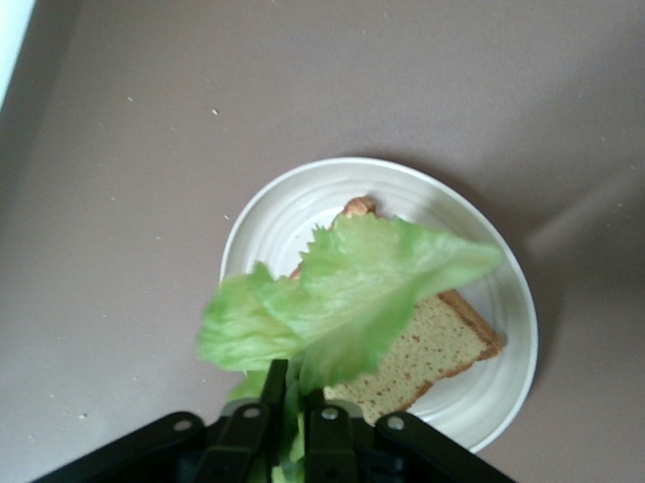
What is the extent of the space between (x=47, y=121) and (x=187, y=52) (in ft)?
0.61

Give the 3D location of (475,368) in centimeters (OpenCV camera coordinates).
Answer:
(8.4, 7.0, 21.7)

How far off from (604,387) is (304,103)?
0.776 feet

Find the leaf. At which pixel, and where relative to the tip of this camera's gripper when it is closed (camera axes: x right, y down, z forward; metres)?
(344, 298), offset (0.019, -0.036, 0.001)

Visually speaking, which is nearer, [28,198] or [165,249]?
[165,249]

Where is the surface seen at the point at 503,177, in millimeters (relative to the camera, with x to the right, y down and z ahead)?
(95, -35, 206)

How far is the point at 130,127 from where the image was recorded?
1.040 feet

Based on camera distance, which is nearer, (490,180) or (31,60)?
(490,180)

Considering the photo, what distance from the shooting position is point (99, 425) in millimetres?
445

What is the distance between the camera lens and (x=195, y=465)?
0.10 metres

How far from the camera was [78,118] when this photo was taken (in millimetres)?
343

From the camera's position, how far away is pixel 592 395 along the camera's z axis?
212mm

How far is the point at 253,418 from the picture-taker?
0.12m

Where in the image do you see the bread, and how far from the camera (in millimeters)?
[433,347], 201 millimeters

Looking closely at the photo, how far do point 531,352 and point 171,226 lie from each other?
0.27m

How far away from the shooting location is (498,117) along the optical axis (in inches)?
7.92

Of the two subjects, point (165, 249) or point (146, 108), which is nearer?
point (146, 108)

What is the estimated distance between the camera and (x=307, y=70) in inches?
9.45

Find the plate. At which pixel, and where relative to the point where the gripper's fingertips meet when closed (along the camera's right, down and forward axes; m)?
[504, 391], offset (0.108, 0.021, 0.046)

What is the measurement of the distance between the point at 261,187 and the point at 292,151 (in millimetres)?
36
